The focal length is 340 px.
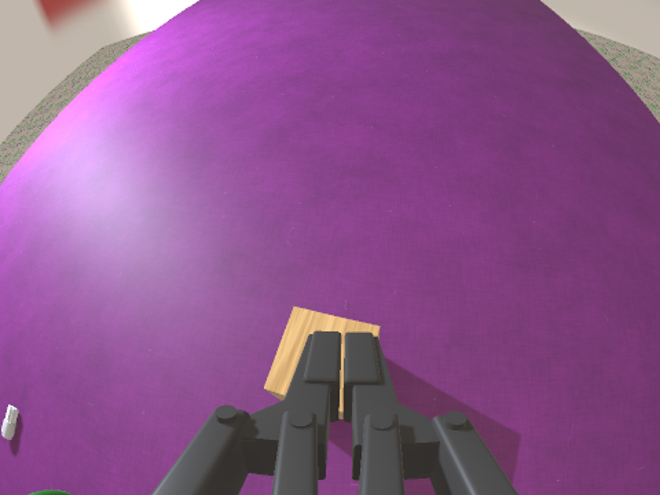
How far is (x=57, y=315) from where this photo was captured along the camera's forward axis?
0.26 metres

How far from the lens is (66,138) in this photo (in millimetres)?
469

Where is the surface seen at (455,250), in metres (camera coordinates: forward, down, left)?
(0.259, 0.003, -0.100)

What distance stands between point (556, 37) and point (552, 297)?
664 mm

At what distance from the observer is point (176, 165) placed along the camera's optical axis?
36.0 cm

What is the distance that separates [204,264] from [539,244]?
286 millimetres

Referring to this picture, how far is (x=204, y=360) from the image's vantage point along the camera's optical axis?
0.23m

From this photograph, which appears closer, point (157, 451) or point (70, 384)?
point (157, 451)

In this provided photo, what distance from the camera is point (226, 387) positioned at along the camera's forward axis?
0.21 meters

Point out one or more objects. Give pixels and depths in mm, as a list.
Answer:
- plug (10, 422): 187 mm

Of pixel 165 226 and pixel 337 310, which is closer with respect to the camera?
pixel 337 310

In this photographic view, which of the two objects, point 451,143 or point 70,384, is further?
point 451,143

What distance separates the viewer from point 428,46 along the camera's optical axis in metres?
0.48

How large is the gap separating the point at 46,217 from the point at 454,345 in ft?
1.64

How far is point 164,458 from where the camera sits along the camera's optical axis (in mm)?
186

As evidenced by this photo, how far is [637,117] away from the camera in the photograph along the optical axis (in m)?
0.35

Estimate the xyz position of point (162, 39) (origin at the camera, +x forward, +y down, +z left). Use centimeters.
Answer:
(70.2, -54.2, 43.9)

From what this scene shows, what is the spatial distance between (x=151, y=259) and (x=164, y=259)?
0.57 inches
